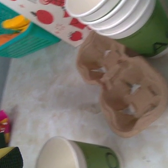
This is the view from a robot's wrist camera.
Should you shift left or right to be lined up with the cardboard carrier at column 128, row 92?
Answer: right
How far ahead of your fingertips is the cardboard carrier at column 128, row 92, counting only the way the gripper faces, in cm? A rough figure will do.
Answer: 20 centimeters
